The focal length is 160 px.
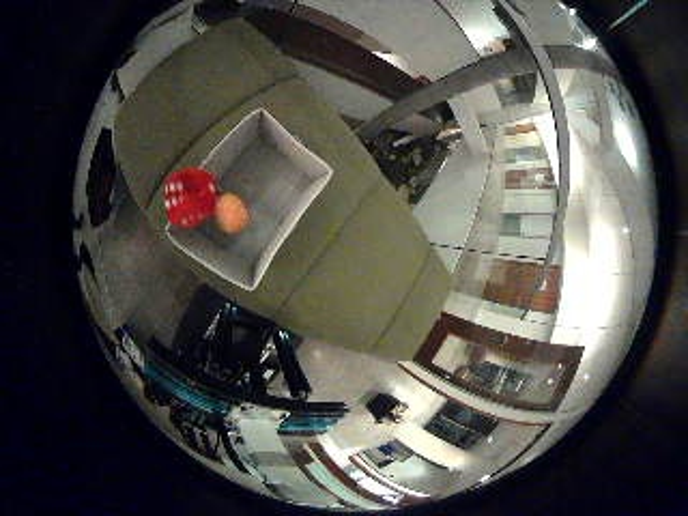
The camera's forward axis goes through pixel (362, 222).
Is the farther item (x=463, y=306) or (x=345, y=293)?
(x=463, y=306)

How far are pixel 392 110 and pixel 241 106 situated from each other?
500.1 cm

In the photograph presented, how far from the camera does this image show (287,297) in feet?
1.61

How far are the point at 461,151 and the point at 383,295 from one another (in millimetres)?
5305

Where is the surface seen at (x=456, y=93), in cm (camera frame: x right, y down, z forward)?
(228.7, -306.8, 302.2)

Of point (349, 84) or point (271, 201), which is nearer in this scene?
point (271, 201)

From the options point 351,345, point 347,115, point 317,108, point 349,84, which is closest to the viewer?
point 317,108

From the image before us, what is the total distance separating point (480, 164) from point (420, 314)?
419.0 centimetres

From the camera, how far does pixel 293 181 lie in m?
0.48

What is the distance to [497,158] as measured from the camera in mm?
3338

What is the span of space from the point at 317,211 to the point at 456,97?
484.3cm

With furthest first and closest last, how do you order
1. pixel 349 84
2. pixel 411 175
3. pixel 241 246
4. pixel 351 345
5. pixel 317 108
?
pixel 411 175 > pixel 349 84 > pixel 351 345 > pixel 317 108 > pixel 241 246

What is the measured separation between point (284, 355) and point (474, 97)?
648.9 centimetres

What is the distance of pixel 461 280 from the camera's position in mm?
2106

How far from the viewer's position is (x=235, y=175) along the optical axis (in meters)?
0.38

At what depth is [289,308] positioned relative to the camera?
49.3 cm

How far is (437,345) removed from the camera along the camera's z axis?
1.60 meters

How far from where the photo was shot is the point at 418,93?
3.61 m

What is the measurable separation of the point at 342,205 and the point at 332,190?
7.0 cm

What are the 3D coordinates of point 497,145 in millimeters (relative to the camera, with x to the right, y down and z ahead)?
(3893, -2111, 3618)

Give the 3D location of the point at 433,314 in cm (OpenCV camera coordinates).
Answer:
(51.6, 73.4, 104.8)

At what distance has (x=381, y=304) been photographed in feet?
2.41

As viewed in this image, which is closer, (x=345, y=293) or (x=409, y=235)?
(x=345, y=293)
